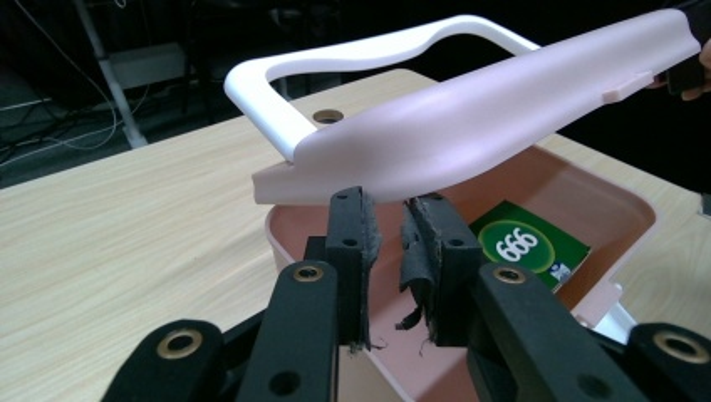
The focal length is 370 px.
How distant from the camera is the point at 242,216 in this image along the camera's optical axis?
0.403 m

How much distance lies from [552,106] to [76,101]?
2.232 metres

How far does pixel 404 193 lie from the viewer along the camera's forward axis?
10.3 cm

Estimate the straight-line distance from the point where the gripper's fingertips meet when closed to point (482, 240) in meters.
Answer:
0.185

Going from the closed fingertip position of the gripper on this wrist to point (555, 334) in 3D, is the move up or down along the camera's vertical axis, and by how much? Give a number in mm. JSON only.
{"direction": "down", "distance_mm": 18}

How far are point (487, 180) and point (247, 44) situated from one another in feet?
4.375

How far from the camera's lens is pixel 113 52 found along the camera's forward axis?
1.457m

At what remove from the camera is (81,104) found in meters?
1.789

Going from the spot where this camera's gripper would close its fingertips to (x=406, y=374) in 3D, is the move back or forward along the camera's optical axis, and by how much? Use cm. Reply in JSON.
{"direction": "forward", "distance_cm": 16.2}

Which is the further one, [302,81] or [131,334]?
[302,81]

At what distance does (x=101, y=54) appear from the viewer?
136.4cm

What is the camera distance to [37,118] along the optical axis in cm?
179.9

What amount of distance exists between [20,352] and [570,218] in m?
0.442

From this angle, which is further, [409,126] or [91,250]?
[91,250]

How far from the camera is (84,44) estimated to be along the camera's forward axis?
1.610 metres

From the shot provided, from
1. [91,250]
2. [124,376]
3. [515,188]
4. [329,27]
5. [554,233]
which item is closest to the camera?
[124,376]

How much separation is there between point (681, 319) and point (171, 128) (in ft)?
6.279

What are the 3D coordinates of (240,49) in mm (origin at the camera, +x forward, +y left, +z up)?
(1372, 436, 576)

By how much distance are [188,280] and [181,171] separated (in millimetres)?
182

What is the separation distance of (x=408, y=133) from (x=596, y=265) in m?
0.224

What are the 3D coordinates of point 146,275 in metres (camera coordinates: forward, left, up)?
(0.340, 0.196, -0.070)

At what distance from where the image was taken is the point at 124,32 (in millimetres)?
1537

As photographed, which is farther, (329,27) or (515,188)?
(329,27)

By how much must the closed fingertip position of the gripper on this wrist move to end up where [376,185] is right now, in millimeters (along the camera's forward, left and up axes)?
(-4, 4, 7)

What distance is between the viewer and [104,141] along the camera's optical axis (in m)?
1.669

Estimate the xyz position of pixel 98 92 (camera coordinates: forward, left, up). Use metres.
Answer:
(1.771, 1.264, 0.533)

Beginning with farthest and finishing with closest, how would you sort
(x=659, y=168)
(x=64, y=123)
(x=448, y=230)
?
(x=64, y=123) > (x=659, y=168) > (x=448, y=230)
